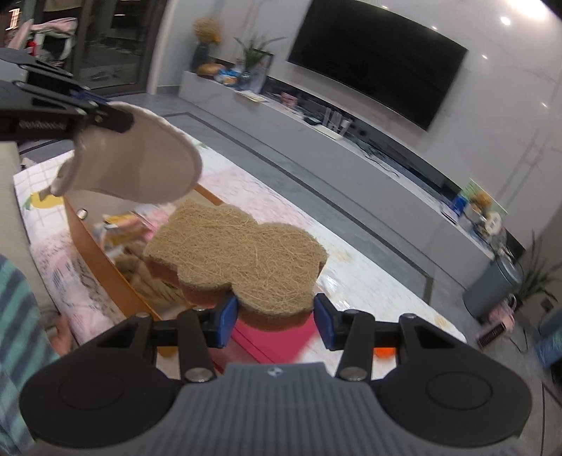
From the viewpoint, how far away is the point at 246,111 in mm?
1918

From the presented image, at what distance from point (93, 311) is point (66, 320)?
1.92 inches

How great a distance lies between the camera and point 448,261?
4.897 ft

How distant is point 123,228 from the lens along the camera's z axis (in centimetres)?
38.4

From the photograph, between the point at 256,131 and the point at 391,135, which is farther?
the point at 256,131

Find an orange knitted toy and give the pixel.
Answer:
(385, 351)

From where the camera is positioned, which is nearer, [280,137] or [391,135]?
[391,135]

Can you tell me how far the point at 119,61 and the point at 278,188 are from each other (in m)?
2.042

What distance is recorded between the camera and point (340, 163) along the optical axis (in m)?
1.688

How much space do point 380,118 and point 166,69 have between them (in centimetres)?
206.0

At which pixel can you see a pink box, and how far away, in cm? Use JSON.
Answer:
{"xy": [278, 340], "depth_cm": 26.1}

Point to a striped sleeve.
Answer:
(14, 316)

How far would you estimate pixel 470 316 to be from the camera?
127.5 cm

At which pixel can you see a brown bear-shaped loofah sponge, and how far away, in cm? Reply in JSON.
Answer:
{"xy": [242, 253], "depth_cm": 14.2}

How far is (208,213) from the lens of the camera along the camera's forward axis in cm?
15.9

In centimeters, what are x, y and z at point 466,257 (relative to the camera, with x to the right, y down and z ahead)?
(120.7, 13.2, 140.7)

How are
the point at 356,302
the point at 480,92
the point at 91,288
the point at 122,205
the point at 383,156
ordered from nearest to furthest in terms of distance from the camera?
1. the point at 91,288
2. the point at 122,205
3. the point at 356,302
4. the point at 480,92
5. the point at 383,156

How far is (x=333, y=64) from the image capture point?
153.0cm

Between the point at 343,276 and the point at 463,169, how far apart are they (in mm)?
1499

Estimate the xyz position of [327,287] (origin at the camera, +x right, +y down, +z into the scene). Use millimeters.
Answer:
(79, 85, 439)

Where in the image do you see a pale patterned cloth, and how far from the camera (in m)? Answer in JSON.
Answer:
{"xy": [369, 281], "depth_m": 0.568}

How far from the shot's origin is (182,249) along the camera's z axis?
14.0 cm

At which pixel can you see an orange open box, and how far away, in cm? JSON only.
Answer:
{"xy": [102, 260], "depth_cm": 27.5}
